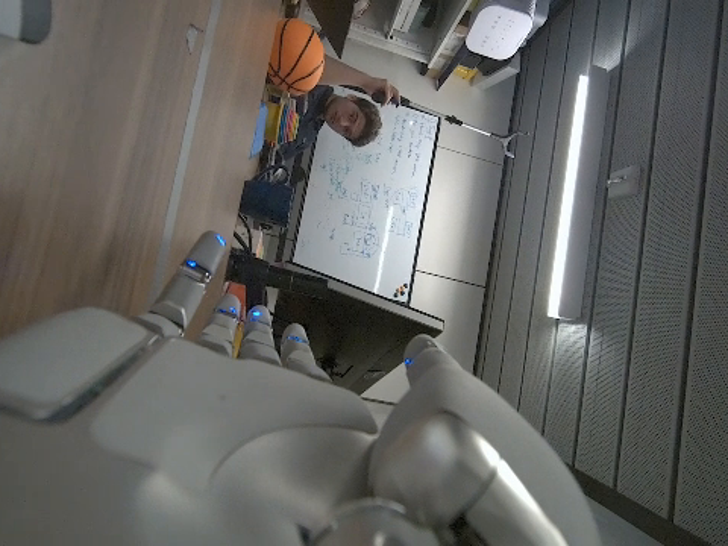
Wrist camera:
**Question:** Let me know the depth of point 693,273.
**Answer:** The camera is 1.33 m from point 693,273.

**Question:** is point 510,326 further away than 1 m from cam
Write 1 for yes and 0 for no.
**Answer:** 1

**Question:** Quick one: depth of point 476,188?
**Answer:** That's 2.55 m.

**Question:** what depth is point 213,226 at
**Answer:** The camera is 0.37 m from point 213,226.

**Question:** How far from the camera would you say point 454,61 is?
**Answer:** Roughly 2.36 m from the viewpoint.

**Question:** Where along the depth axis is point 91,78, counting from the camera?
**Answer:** The depth is 0.13 m.

